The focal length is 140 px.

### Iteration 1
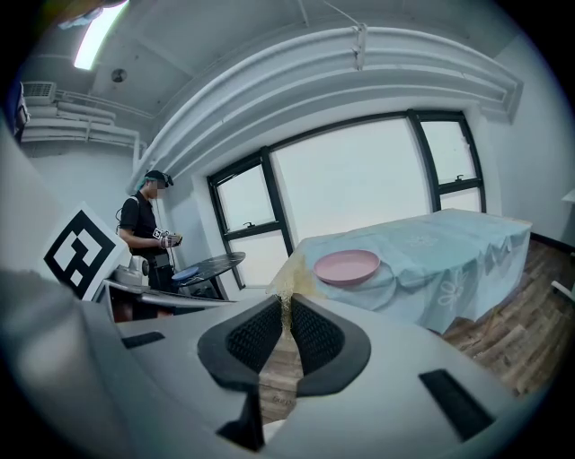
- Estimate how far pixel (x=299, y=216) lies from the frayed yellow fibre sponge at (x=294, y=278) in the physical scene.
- Approximately 1.397 metres

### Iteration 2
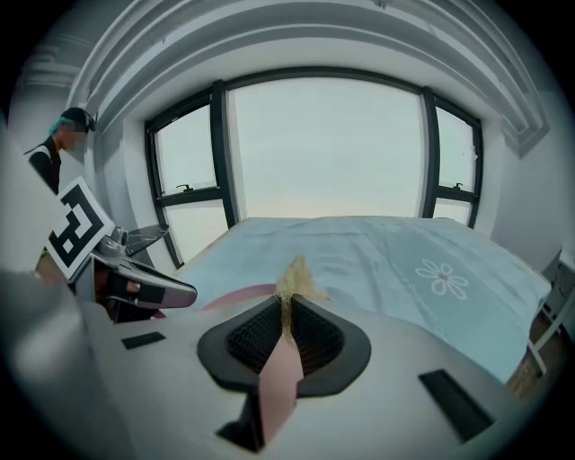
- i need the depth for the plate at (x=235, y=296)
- Approximately 0.211 metres
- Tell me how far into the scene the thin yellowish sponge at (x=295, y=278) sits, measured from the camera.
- Approximately 0.118 metres
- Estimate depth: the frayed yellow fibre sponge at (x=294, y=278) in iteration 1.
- Approximately 0.116 metres
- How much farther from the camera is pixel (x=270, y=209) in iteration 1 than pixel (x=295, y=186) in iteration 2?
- 0.589 metres
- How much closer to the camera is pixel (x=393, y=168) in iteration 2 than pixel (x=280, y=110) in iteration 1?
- 0.166 metres
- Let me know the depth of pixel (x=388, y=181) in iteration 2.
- Approximately 0.856 metres
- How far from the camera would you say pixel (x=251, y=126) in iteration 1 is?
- Approximately 1.105 metres
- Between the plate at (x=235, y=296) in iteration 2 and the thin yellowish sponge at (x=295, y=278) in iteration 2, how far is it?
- Approximately 0.151 metres
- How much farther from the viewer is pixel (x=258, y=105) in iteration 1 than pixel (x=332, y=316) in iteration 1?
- Approximately 0.872 metres
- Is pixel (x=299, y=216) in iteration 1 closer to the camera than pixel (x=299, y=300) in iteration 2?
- No
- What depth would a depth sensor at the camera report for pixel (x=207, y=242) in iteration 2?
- Approximately 1.228 metres
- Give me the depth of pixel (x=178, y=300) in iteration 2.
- Approximately 0.122 metres
